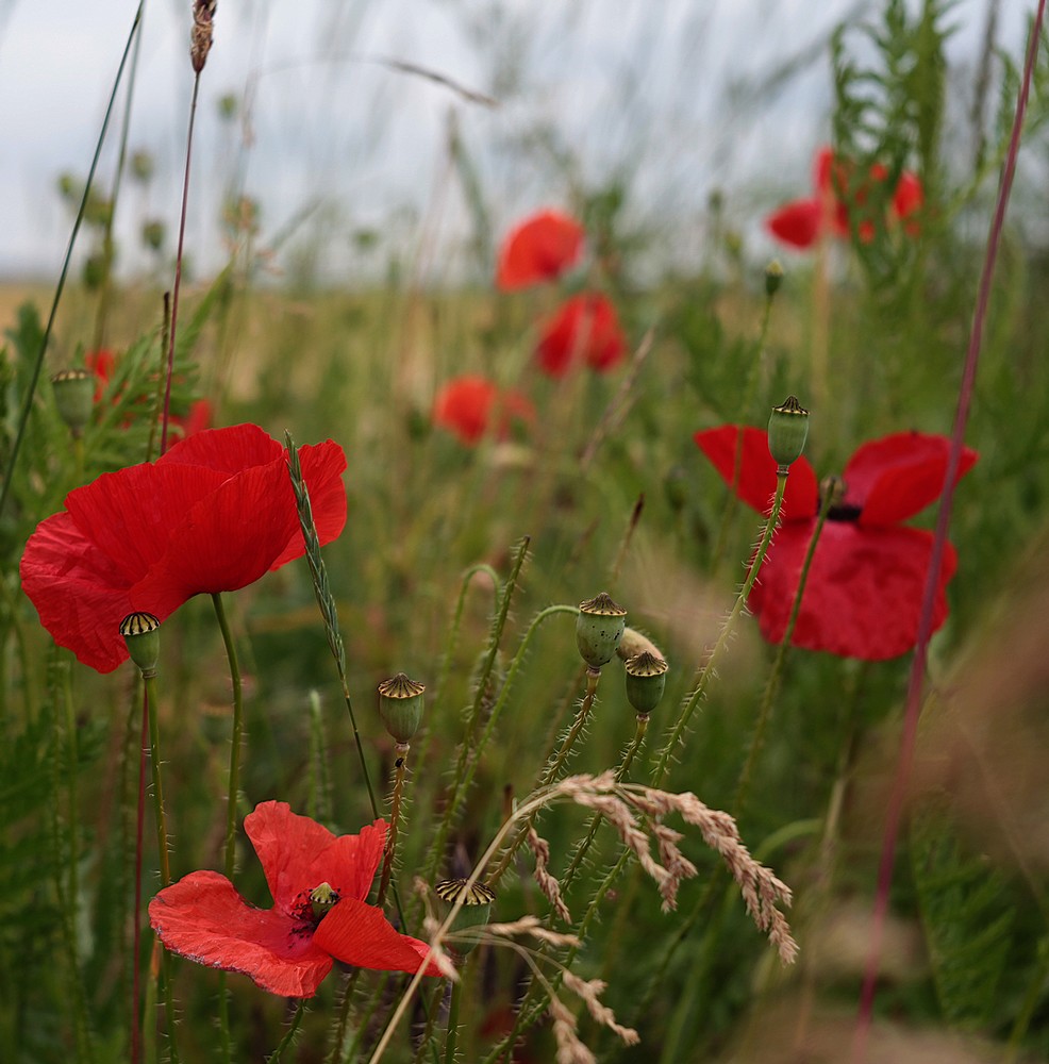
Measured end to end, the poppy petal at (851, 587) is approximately 5.6cm.
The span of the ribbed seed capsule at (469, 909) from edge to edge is 1.1cm.
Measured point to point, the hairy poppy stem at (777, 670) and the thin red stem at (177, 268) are 17.6cm apart.
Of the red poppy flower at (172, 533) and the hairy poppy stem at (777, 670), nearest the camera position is the red poppy flower.
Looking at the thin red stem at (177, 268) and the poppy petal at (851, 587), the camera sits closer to the thin red stem.
